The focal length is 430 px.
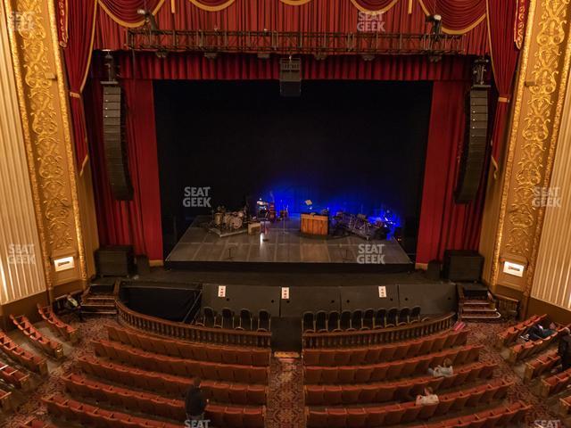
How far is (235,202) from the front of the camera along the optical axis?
14.4 metres

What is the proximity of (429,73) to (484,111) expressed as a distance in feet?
5.30

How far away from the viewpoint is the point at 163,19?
8859mm

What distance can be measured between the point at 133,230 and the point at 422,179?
24.0 feet

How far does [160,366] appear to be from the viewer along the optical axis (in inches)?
285

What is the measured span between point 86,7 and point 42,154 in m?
3.18

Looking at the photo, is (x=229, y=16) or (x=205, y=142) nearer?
(x=229, y=16)

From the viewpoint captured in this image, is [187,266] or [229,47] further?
[187,266]

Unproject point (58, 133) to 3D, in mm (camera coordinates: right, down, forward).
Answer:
(-4828, -1717, 9219)

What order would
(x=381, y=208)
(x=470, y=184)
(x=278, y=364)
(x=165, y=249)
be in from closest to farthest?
(x=278, y=364), (x=470, y=184), (x=165, y=249), (x=381, y=208)

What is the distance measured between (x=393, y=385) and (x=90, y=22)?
904cm

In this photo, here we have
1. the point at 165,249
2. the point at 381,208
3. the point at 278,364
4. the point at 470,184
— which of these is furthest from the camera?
the point at 381,208

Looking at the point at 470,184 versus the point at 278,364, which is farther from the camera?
the point at 470,184

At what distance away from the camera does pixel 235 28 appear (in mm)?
8953

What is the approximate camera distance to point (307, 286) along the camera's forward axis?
996cm

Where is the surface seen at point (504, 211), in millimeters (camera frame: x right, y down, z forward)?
(4851, -49, 9602)

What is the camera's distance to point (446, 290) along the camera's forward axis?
10.2m

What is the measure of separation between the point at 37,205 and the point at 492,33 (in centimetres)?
1009

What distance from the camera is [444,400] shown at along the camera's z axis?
629cm

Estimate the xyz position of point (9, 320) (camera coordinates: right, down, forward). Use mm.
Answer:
(-5633, 2175, 8844)

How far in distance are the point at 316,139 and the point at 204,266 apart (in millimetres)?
5674

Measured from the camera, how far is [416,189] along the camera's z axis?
11180mm

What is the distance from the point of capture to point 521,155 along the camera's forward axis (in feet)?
30.2
